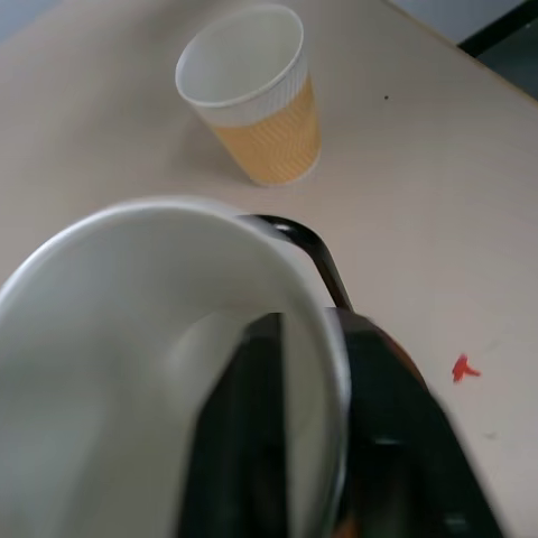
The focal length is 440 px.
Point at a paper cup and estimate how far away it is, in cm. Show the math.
Pixel: (253, 123)
Edges: (193, 107), (312, 88)
Size in the image = √((312 - 193)² + (107 - 88)²) = 121 px
True size ≈ 6.5 cm
Depth = focal length × true size / size in the image = 440 × 6.5 / 121 = 23.6 cm
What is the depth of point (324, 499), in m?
0.064
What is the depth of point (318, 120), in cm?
29.3
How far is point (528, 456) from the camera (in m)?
0.191
